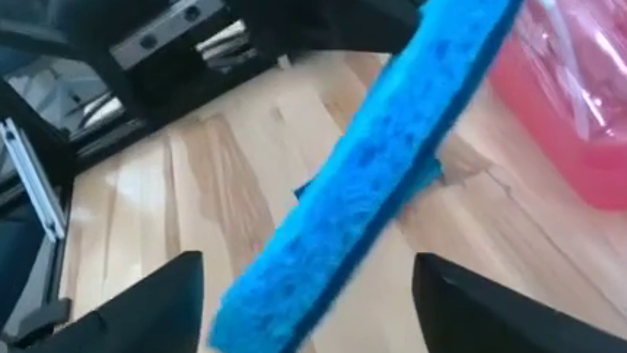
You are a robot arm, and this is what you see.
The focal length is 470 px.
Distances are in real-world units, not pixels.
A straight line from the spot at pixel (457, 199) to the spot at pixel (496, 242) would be 4.6 centimetres long.
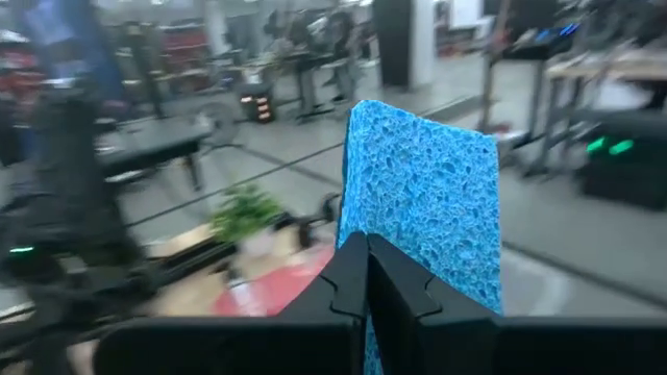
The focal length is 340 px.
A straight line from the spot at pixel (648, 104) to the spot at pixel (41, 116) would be 313.5 centimetres long.
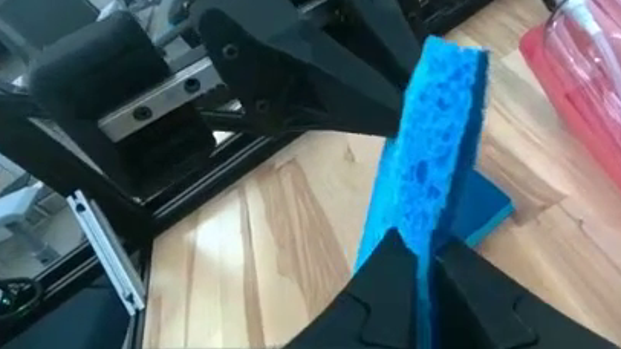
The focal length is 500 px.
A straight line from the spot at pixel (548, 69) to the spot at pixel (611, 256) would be 14.0 centimetres long.
